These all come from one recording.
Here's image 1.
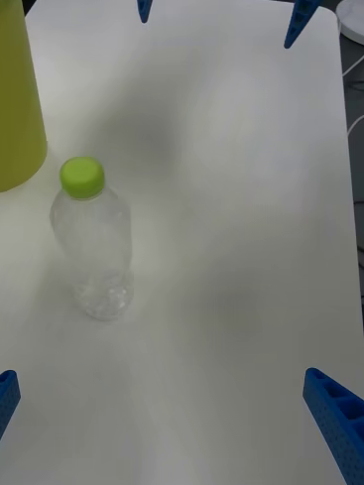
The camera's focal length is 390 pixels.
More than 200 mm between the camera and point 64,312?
Yes.
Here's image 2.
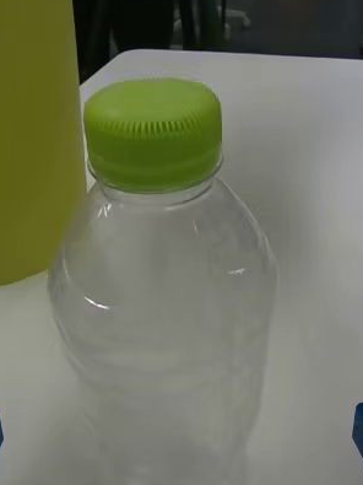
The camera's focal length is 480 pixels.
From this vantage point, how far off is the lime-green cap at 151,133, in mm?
100 mm or so.
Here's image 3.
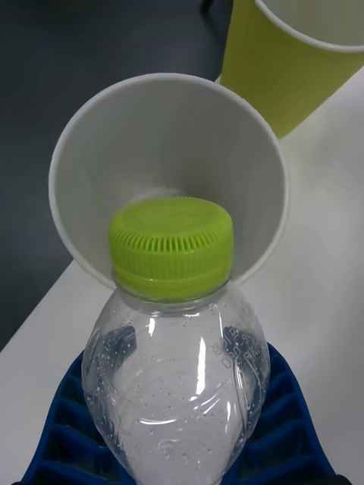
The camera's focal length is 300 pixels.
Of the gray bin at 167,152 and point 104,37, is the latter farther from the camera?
Yes.
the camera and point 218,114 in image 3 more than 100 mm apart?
Yes.
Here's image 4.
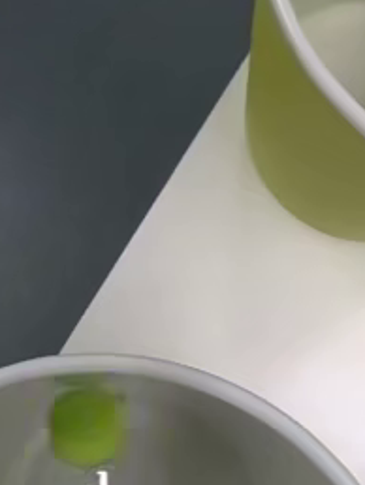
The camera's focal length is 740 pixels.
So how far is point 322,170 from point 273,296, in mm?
152 mm
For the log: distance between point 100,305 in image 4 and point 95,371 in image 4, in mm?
About 232 mm.
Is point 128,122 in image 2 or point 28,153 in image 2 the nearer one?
Closer: point 128,122 in image 2
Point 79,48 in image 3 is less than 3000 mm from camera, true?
Yes.
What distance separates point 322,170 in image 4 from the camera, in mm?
Depth: 332 mm.
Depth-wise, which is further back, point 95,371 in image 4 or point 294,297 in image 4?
Point 294,297 in image 4.
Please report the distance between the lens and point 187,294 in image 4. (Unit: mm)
Estimated at 466 mm.
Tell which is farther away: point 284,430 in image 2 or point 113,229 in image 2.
Farther: point 284,430 in image 2
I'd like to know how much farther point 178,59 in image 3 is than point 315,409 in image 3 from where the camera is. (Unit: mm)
Around 870 mm deeper.
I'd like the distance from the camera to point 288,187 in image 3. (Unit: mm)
Depth: 260 mm.
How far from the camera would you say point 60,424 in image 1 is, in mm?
Roughly 362 mm from the viewpoint.
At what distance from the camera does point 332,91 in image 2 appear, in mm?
Depth: 662 mm.
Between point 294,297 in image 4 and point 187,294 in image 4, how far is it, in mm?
Just about 68 mm.
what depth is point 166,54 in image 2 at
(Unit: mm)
Maybe 822 mm.
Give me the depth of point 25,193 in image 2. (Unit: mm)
Close to 339 mm.
